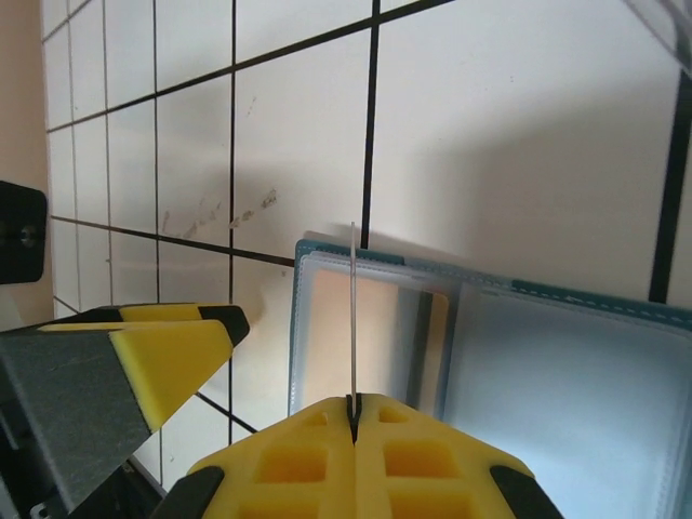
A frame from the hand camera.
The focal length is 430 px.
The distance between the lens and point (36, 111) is 514 mm.
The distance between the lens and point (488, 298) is 137 mm.
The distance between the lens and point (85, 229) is 427 mm.
